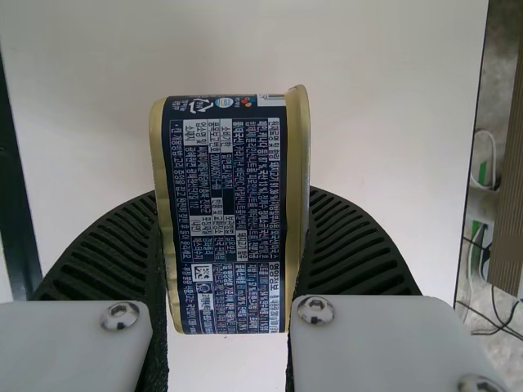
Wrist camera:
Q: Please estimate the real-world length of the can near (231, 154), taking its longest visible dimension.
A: It comes to about 0.077m.
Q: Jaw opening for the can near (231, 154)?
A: Best guess: 0.045m.
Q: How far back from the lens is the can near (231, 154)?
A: 0.092m, roughly.
